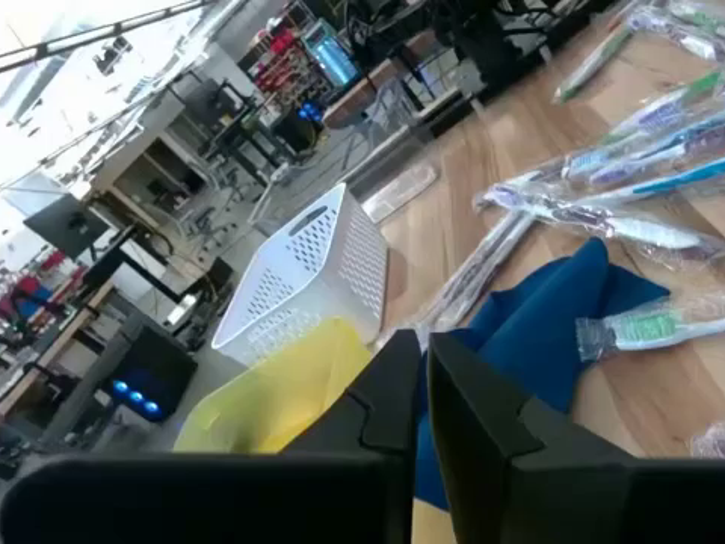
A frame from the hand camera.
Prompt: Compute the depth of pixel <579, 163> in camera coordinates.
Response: 0.401 m

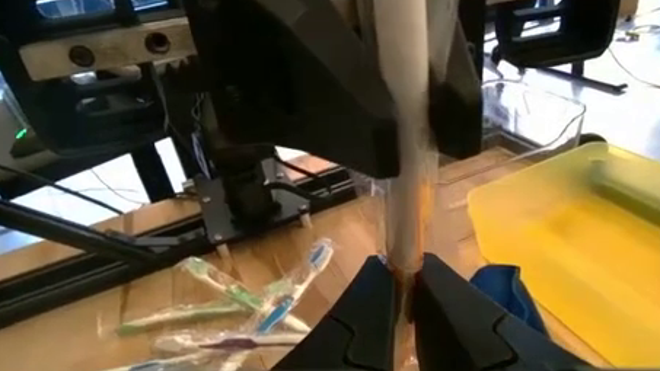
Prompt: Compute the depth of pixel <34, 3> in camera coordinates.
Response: 0.132 m

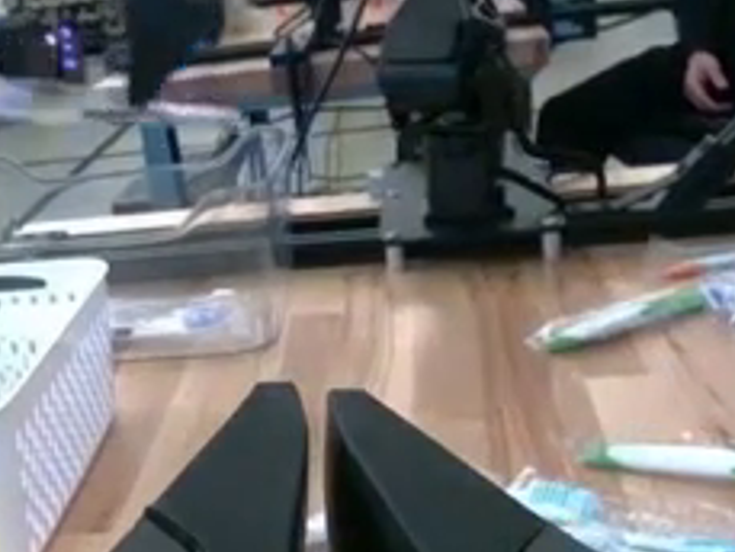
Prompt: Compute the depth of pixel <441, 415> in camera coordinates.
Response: 0.561 m

